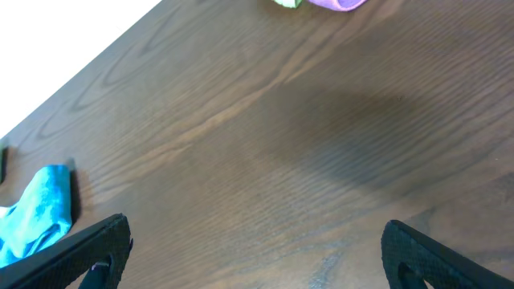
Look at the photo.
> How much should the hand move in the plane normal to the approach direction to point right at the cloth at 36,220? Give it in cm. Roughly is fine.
32 centimeters to the left, 19 centimeters down
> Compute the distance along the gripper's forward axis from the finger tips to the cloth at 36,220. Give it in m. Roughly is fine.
0.22 meters
